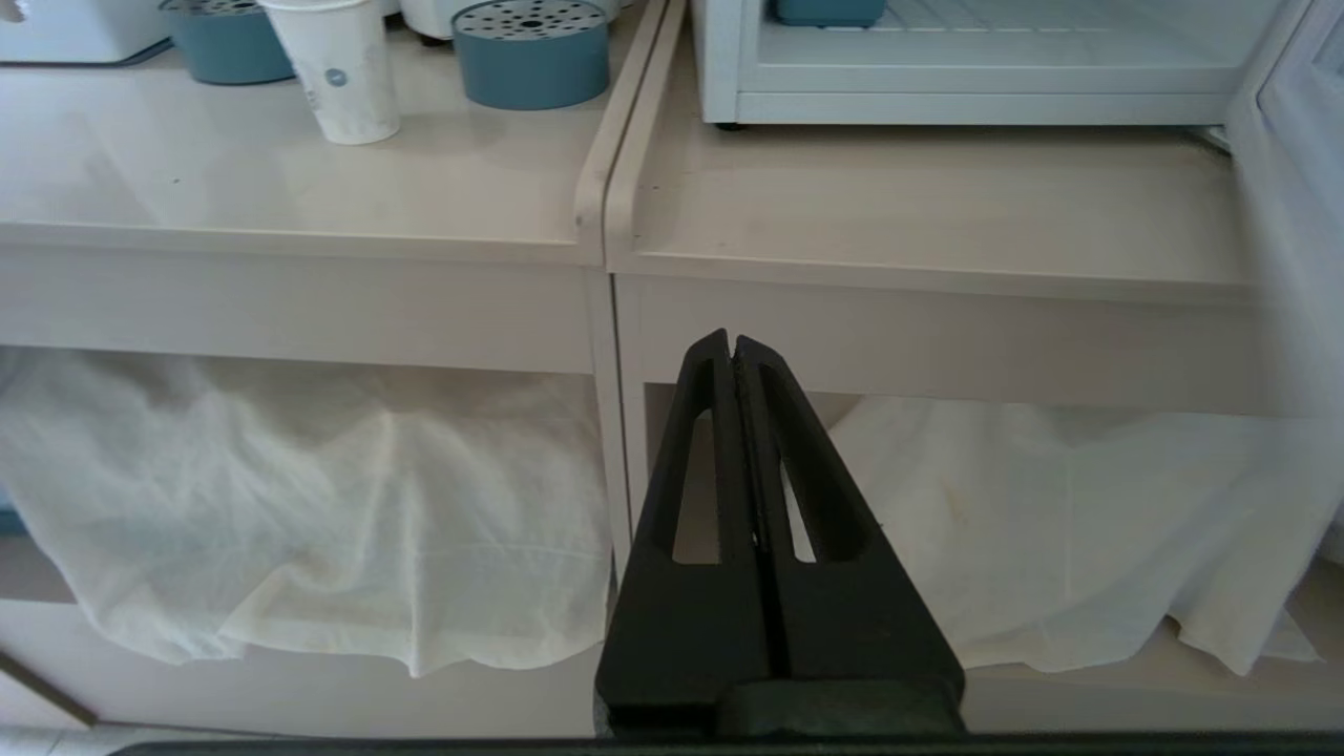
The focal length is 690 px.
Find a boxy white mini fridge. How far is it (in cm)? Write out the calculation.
Location: (946, 88)
Endpoints: (698, 62), (1250, 62)
Span in pixels = 1250 - 698 = 552 px
True span ≈ 35.0 cm
Depth = focal length * true span / span in pixels = 690 * 35.0 / 552 = 43.8 cm
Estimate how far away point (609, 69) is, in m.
0.54
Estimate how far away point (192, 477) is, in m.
0.72
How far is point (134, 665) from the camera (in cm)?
86.4
